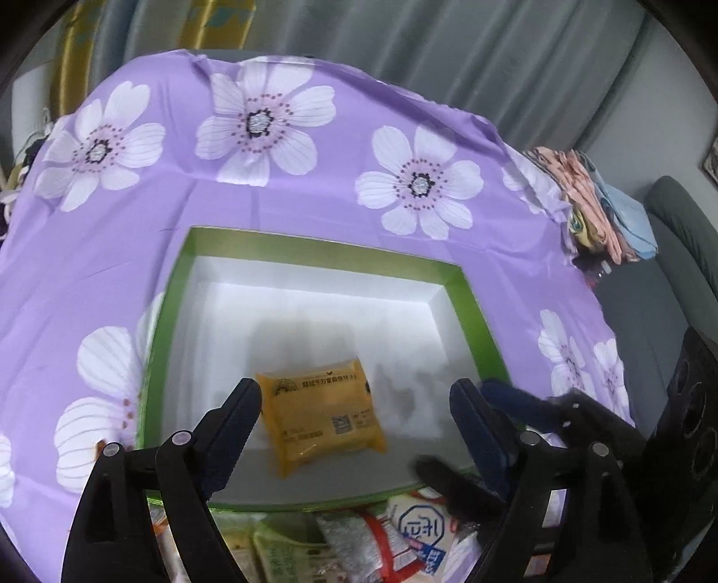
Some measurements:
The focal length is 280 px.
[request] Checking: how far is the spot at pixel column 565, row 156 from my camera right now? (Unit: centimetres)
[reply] ~52.3 centimetres
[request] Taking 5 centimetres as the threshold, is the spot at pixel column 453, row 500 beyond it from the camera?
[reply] yes
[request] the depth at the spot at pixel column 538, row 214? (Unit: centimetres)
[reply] ~47.9 centimetres
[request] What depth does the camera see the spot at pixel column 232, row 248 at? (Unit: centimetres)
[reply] ~21.7 centimetres
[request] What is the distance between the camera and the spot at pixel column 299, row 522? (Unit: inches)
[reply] ~6.0 inches
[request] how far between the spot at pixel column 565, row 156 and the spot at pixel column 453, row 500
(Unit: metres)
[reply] ~0.858 metres
